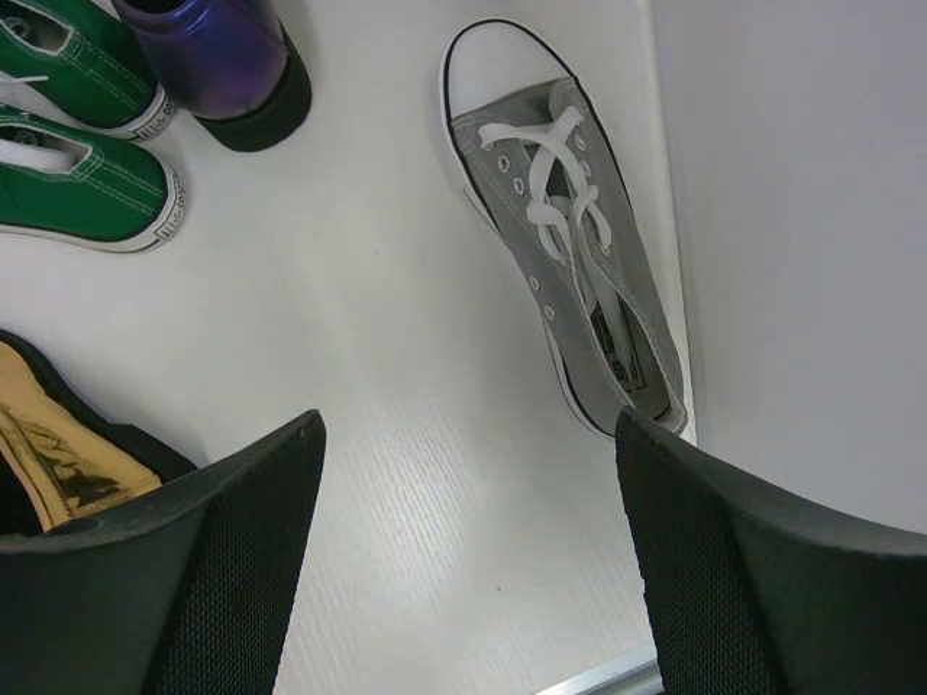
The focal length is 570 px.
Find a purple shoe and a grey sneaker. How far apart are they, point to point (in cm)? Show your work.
Purple shoe: at (223, 57), depth ≈ 28.3 cm
Grey sneaker: at (526, 136), depth ≈ 27.9 cm
Difference in the image plane ≈ 15.8 cm
Depth difference = 28.3 - 27.9 = 0.4 cm
Straight-line distance = sqrt(difference in the image plane^2 + depth difference^2) = sqrt(15.8^2 + 0.4^2) = 15.8 cm
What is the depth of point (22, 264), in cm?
35.9
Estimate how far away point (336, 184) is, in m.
0.354
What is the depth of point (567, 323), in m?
0.283
